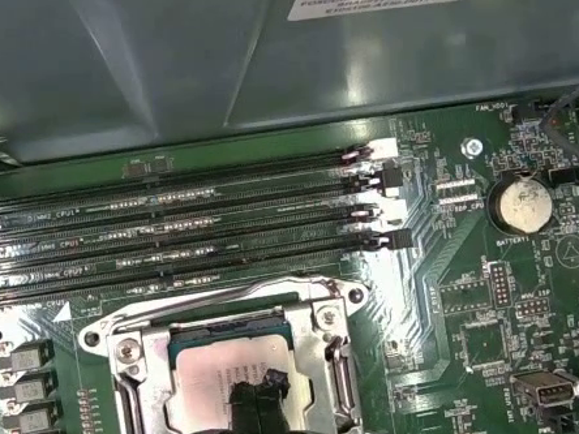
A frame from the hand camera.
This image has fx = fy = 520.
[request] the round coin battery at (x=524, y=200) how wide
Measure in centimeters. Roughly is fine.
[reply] 2
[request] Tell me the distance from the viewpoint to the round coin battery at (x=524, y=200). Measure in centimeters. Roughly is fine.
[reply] 19
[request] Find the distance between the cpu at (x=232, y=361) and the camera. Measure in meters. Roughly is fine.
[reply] 0.18
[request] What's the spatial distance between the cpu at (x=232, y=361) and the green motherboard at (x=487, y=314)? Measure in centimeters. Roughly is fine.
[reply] 10
